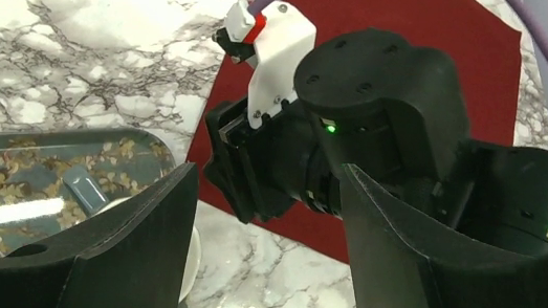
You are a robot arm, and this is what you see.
**Looking at this frame, should the TCP go left to align with the tray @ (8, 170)? True or false?**
true

**How far is it, along the gripper's heading, from the fingertips to the tray?**
11 centimeters

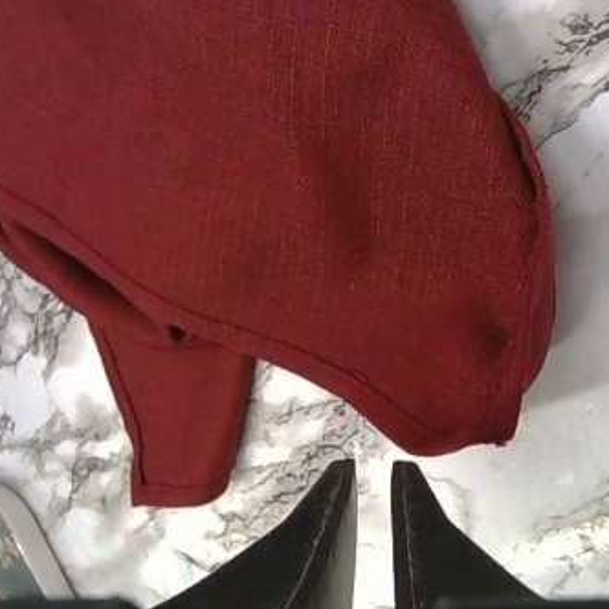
**Looking at this frame, should the TCP go left to align with the dark red napkin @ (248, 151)? True or false?**
true

**How far is it, along the gripper's heading, from the fingertips to the dark red napkin?**
11 centimeters

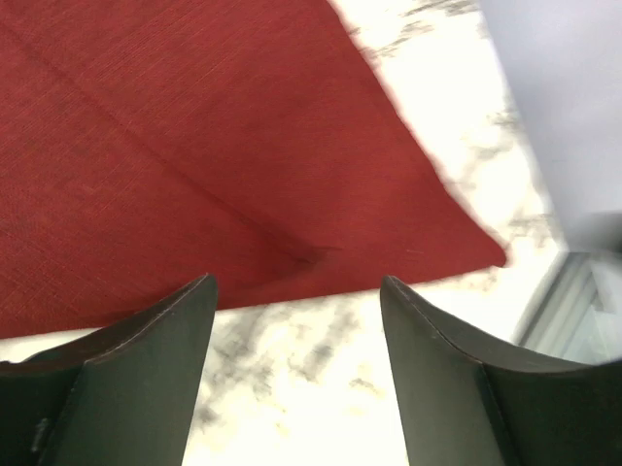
**Looking at this frame, should the TCP go left to align with the cloth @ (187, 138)? True or false?**
true

**How far is it, along the gripper's heading, from the fingertips to the cloth?**
8 centimeters

